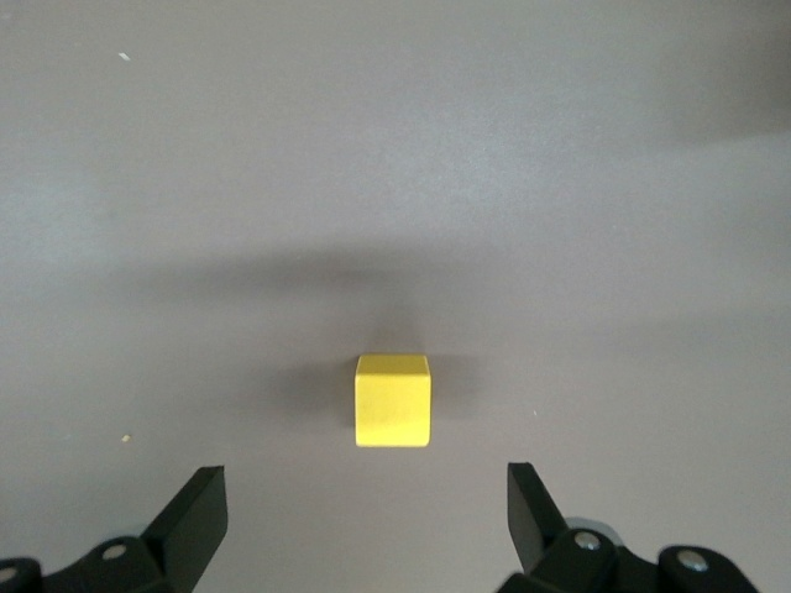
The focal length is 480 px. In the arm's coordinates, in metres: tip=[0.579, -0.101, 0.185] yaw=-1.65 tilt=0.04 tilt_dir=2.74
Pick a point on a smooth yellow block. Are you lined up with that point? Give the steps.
Smooth yellow block: pixel (391, 382)
Where the gripper would land: (384, 337)
Offset right in the image: about 0.005 m
Offset up in the image: about -0.018 m
Image right, in the arm's axes = (cos(yaw), sin(yaw)) = (cos(-1.65), sin(-1.65)) = (-0.079, -0.997)
Image up, in the arm's axes = (-sin(yaw), cos(yaw)) = (0.997, -0.079)
Move = offset right * image right + offset up * image up = 0.005 * (-0.079, -0.997) + (-0.018) * (0.997, -0.079) = (-0.018, -0.004) m
New position = tip + move = (0.579, -0.101) + (-0.018, -0.004) = (0.561, -0.105) m
Length of the move = sqrt((-0.018)^2 + (-0.004)^2) = 0.018 m
Lined up (within 0.02 m)? 0.018 < 0.02, so yes
